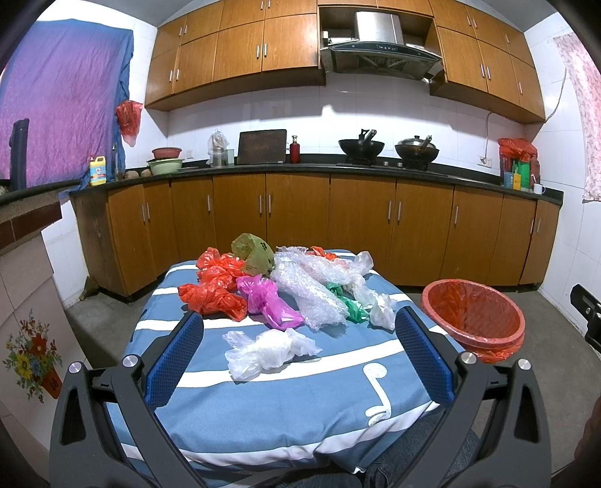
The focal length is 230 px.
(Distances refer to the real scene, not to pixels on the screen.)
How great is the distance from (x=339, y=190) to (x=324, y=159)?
617 mm

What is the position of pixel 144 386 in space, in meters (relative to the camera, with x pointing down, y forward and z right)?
(0.050, 0.056, -0.055)

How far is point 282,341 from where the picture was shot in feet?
0.939

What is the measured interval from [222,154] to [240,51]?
88.0 centimetres

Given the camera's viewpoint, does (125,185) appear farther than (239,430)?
Yes

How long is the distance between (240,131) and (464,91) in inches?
75.38

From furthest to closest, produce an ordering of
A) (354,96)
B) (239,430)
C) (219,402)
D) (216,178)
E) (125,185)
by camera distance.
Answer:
(354,96) → (216,178) → (125,185) → (219,402) → (239,430)

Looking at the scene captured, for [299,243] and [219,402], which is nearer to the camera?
[219,402]

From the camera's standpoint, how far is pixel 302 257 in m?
0.465

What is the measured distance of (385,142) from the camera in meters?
1.629

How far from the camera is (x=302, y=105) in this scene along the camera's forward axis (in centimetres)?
166.8

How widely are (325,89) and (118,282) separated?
210.6 cm

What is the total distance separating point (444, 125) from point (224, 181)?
179.2cm

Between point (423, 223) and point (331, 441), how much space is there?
1309 mm

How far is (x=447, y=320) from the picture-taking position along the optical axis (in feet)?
1.757

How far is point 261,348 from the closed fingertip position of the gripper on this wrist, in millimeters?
181

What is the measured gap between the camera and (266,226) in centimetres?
143.1

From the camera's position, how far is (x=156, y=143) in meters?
1.840

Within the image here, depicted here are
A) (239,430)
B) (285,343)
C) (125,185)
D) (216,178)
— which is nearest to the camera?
(239,430)

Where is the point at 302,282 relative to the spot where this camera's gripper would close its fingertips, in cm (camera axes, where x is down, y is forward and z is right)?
(3.1, 26.0, 0.3)

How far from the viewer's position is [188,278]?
538mm

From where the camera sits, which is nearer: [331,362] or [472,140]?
[331,362]

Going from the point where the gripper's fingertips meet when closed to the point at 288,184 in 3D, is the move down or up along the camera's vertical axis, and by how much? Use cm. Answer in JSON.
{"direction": "up", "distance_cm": 38.5}

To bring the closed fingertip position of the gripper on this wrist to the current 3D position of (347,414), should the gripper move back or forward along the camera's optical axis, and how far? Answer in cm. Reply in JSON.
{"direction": "forward", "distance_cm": 8.2}

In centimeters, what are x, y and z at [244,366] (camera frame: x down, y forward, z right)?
(15.4, 25.7, -7.1)

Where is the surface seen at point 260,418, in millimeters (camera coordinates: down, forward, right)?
(199, 206, -46)

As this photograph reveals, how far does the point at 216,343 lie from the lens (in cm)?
33.0
